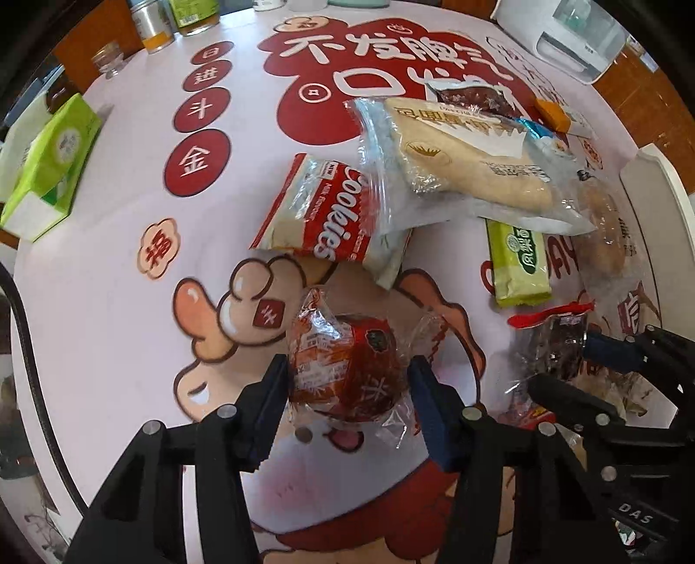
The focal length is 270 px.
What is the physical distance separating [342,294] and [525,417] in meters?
0.139

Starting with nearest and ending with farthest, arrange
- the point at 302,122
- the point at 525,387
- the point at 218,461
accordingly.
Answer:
the point at 218,461 → the point at 525,387 → the point at 302,122

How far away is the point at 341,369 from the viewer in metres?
0.091

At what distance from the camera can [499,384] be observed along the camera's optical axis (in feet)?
0.433

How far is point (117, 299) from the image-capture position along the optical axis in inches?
5.00

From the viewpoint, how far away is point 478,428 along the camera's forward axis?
0.210 ft

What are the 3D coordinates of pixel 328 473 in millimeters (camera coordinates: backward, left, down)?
(-117, 9, 95)

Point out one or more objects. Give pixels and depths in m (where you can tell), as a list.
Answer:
- red clear-ended wrapper (343, 368)
- printed tablecloth (130, 329): 0.124 m
- white appliance (574, 34)
- green tissue box (52, 165)

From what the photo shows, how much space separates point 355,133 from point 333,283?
0.107 m

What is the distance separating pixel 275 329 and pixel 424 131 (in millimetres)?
137

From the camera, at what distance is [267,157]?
0.151 m

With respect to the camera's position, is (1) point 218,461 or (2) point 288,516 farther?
(2) point 288,516

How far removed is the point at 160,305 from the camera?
129 mm

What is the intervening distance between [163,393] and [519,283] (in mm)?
214

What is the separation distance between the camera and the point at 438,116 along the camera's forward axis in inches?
5.41

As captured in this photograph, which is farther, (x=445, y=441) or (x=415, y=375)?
(x=415, y=375)

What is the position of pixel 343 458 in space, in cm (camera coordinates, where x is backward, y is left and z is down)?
(-12.0, 0.1, 8.6)

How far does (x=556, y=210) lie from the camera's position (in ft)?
0.387
